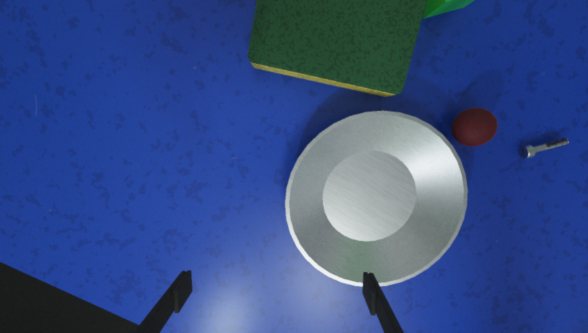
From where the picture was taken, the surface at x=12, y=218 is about 9.1in away.
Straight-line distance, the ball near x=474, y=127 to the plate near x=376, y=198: 3.5in.
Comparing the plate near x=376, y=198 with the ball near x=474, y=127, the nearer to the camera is the ball.
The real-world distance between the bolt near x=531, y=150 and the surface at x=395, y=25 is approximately 6.0in.
